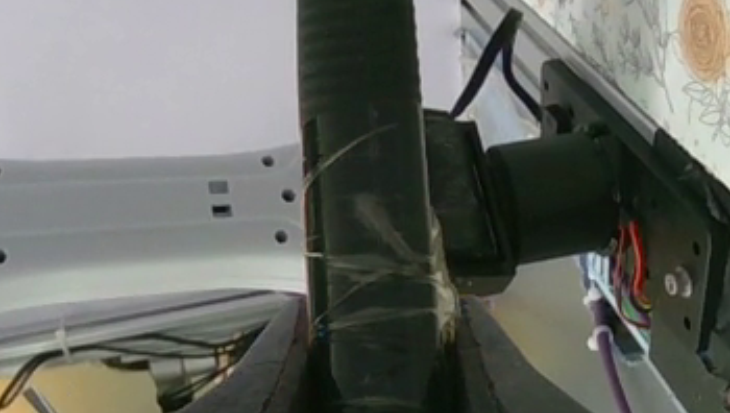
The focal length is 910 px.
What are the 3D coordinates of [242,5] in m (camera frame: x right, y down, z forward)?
(-0.094, -0.156, 0.702)

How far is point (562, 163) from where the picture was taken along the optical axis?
1.450 feet

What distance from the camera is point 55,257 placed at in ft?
1.152

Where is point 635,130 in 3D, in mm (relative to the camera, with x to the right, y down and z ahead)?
(133, -37, 439)

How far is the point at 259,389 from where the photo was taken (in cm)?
10.2

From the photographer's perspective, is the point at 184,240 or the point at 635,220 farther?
the point at 635,220

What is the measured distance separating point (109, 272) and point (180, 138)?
0.396m

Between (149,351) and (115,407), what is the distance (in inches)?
3.35

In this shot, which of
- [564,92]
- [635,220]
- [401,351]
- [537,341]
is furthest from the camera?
[537,341]

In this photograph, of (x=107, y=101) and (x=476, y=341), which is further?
(x=107, y=101)

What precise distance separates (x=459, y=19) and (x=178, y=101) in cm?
24.0

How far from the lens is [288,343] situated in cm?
11.9

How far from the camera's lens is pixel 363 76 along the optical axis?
0.122 meters

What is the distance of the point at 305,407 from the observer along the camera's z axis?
108mm

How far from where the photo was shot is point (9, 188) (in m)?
0.346

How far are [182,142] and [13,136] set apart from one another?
13.1cm

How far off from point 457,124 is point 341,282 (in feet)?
1.087

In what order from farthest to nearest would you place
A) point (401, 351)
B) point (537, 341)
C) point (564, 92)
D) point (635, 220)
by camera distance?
1. point (537, 341)
2. point (564, 92)
3. point (635, 220)
4. point (401, 351)

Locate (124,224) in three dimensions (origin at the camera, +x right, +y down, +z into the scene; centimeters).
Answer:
(-9.5, 0.7, 36.1)

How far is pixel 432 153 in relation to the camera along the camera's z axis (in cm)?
41.8

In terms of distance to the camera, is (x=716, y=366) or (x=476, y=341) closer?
(x=476, y=341)

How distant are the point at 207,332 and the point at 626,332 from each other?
43.3 centimetres

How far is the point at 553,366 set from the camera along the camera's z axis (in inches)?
25.42
